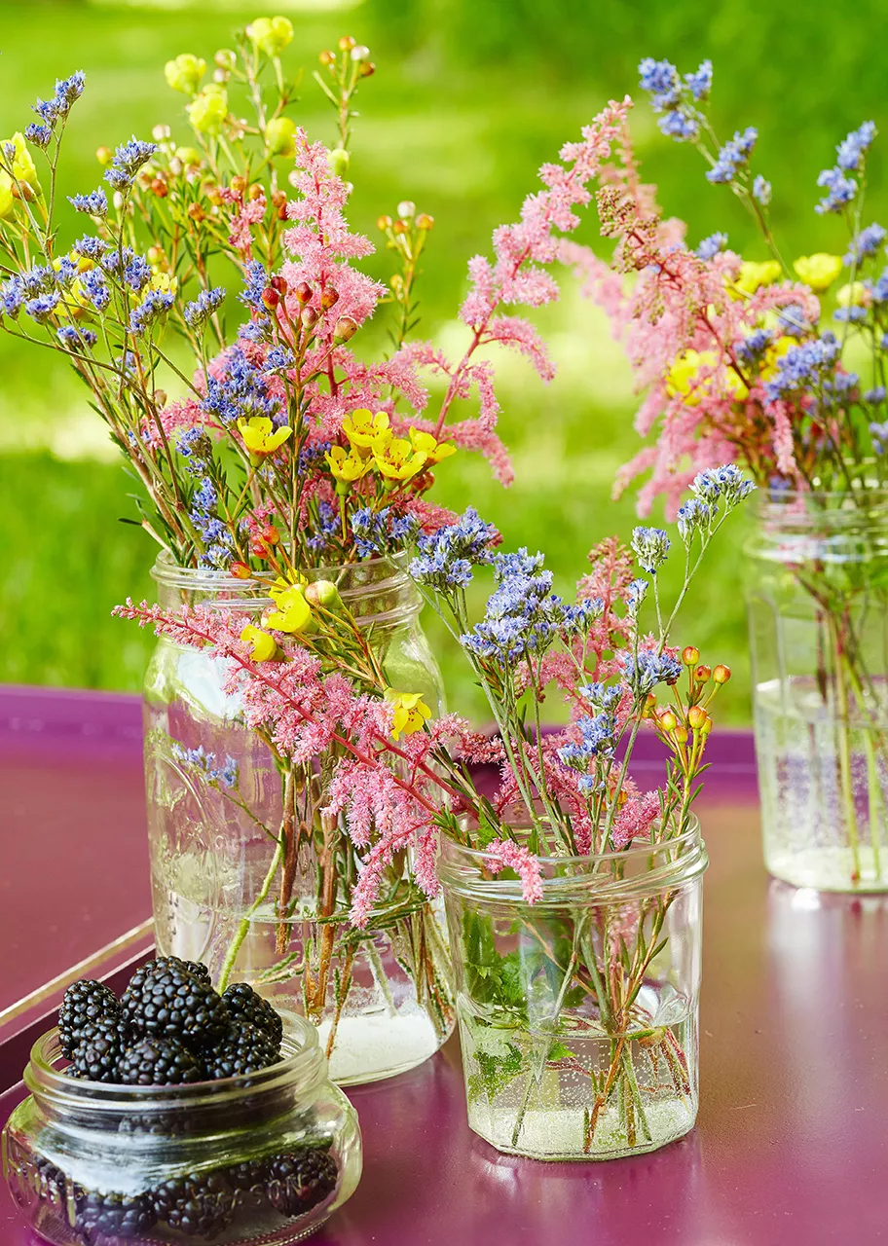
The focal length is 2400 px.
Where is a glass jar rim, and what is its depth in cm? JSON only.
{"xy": [177, 1095], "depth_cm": 62.0}
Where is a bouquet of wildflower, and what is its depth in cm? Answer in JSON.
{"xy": [531, 800], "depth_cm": 66.4}
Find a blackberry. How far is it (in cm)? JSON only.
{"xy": [174, 1007], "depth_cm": 63.8}
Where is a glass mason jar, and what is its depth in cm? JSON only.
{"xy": [283, 842], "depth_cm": 72.0}
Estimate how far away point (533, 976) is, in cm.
66.4
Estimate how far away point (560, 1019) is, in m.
0.663
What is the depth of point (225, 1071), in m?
0.631
